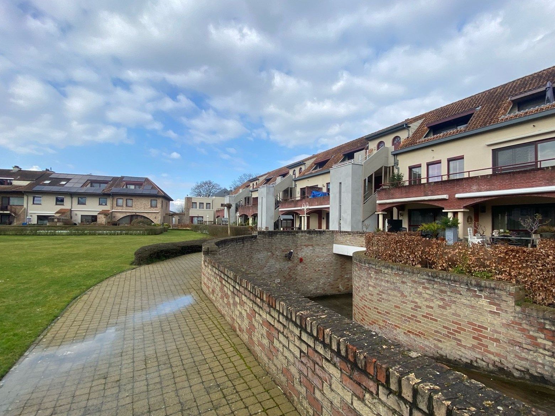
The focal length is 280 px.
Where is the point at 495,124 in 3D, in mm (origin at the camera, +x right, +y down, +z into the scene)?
(11378, -4329, 14011)

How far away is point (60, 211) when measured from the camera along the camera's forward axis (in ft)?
145

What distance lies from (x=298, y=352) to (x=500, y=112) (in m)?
18.0

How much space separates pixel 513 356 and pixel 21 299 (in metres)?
11.7

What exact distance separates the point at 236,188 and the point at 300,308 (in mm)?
66497

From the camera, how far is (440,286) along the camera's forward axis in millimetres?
7163

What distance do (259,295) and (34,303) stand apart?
6.67 meters

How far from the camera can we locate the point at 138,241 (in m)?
25.3

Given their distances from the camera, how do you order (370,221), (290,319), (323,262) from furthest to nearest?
(370,221), (323,262), (290,319)

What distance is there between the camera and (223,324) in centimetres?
584

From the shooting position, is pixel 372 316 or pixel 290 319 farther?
pixel 372 316

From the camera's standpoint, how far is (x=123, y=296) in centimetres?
837

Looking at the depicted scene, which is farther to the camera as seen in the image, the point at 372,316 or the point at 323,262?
the point at 323,262

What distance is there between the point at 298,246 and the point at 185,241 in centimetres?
668

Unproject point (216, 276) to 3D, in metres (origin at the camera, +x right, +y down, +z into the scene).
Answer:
(-1.43, 1.66, 6.90)

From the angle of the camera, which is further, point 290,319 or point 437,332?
point 437,332

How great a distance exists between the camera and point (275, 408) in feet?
10.4

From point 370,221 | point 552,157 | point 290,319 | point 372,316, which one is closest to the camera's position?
point 290,319

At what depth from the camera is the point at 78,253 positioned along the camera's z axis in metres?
16.5

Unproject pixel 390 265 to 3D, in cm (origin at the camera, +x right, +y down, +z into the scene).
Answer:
(366, 186, 882)

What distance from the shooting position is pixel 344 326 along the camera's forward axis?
2652 millimetres

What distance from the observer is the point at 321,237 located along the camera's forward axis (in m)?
17.6

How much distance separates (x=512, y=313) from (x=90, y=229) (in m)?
38.1
